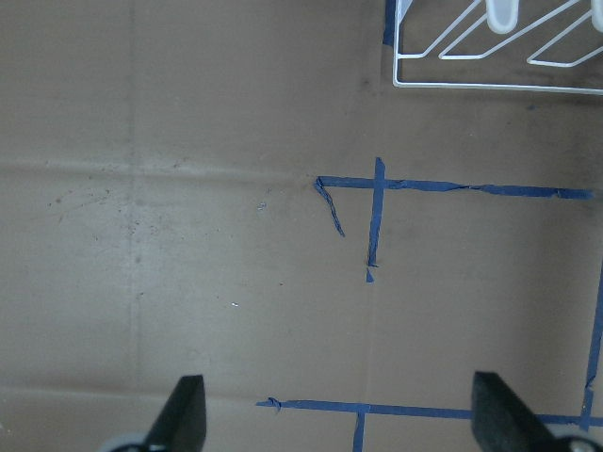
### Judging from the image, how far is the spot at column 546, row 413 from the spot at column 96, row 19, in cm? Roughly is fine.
62 cm

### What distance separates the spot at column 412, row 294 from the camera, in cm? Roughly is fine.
46 cm

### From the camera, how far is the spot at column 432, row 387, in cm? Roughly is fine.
47 cm

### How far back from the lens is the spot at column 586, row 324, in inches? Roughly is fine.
18 in

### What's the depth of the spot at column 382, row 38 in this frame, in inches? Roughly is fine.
17 in

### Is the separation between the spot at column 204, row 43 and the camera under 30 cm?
no

